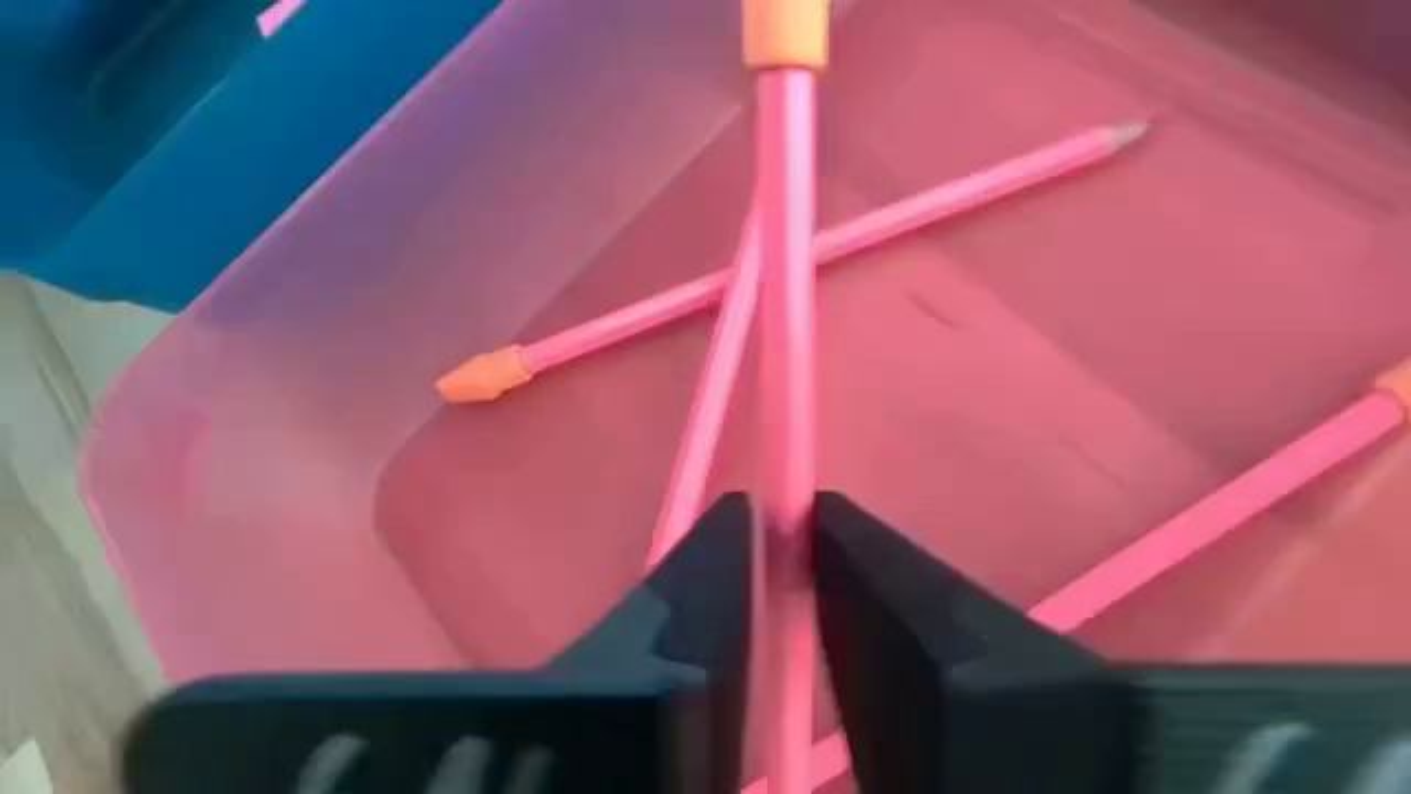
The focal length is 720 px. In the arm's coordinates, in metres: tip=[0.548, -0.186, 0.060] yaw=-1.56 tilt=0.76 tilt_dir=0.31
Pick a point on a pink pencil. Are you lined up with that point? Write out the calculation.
Pink pencil: at (783, 290)
Where the gripper would land if it went straight down: (788, 519)
Offset right in the picture ~ 0.004 m
Offset up in the picture ~ 0.027 m
Picture right, in the arm's axes = (cos(yaw), sin(yaw)) = (cos(-1.56), sin(-1.56)) = (0.011, -1.000)
Picture up, in the arm's axes = (-sin(yaw), cos(yaw)) = (1.000, 0.011)
Move = offset right * picture right + offset up * picture up = 0.004 * (0.011, -1.000) + 0.027 * (1.000, 0.011) = (0.027, -0.004) m
Target = tip + move = (0.548, -0.186) + (0.027, -0.004) = (0.575, -0.190) m
Distance to move = sqrt(0.027**2 + (-0.004)**2) = 0.027 m
Lined up (within 0.02 m)? 0.027 >= 0.02, so no
